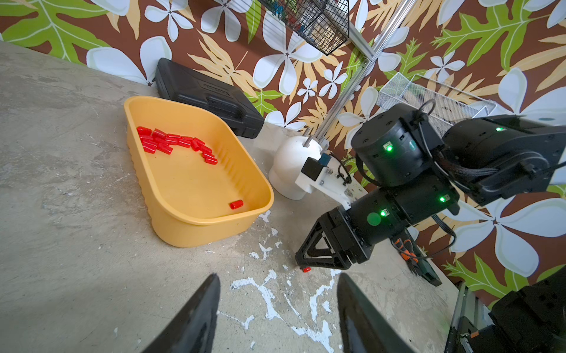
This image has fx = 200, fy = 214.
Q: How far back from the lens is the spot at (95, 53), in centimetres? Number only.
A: 42.7
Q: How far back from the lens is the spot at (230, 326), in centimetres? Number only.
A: 20.7
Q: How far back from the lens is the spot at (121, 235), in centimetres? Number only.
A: 21.4
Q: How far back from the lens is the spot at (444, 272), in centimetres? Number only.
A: 65.1
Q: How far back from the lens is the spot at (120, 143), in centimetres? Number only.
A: 30.3
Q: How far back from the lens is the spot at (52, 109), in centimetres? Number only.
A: 28.3
